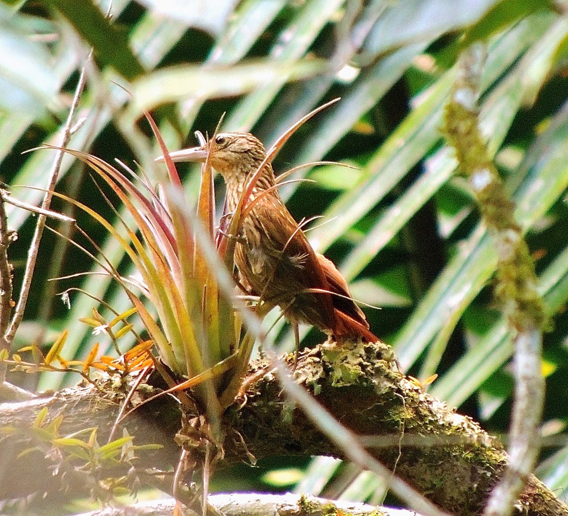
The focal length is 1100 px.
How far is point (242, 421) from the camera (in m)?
0.70
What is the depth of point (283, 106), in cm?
96.0
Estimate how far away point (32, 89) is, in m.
0.40
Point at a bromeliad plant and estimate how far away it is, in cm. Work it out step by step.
Pixel: (187, 286)
Opposite edges: (147, 116), (204, 499)
Size in pixels = √((204 − 147)² + (499 − 116)²) = 387 px
Physical size ≈ 23.8 cm
Distance = focal length × physical size / size in pixels = 1100 × 23.8 / 387 = 67.6 cm
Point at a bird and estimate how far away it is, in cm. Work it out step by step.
Pixel: (279, 245)
Opposite edges: (212, 137), (342, 341)
Size in pixels = √((342 − 212)² + (341 − 137)²) = 242 px
Physical size ≈ 17.5 cm
Distance = focal length × physical size / size in pixels = 1100 × 17.5 / 242 = 79.5 cm
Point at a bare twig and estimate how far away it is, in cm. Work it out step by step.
Pixel: (41, 217)
Opposite edges: (9, 341), (89, 56)
Size in pixels = √((89 − 9)² + (341 − 56)²) = 296 px
Physical size ≈ 18.2 cm
Distance = focal length × physical size / size in pixels = 1100 × 18.2 / 296 = 67.6 cm
